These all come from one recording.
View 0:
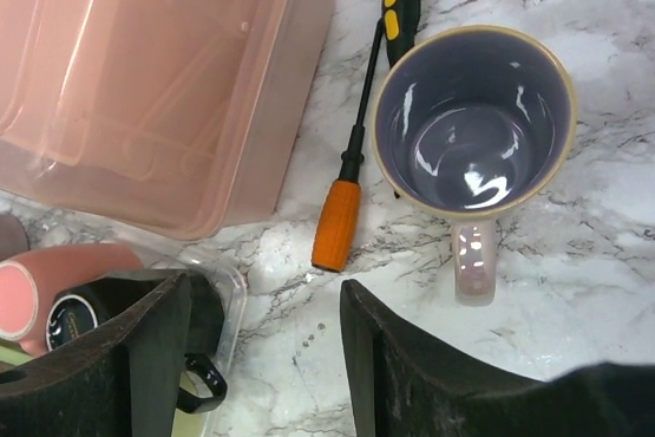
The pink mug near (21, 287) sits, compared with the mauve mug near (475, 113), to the left in the photo.
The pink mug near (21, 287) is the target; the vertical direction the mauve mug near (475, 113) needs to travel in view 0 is down.
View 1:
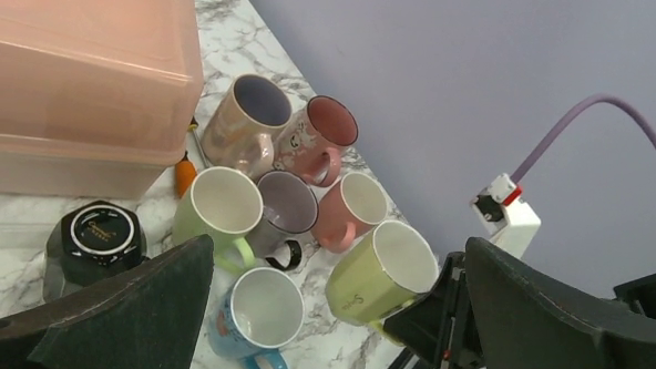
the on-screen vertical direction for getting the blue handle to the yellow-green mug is up
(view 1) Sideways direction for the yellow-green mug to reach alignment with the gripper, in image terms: left.
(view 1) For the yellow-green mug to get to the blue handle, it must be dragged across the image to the left.
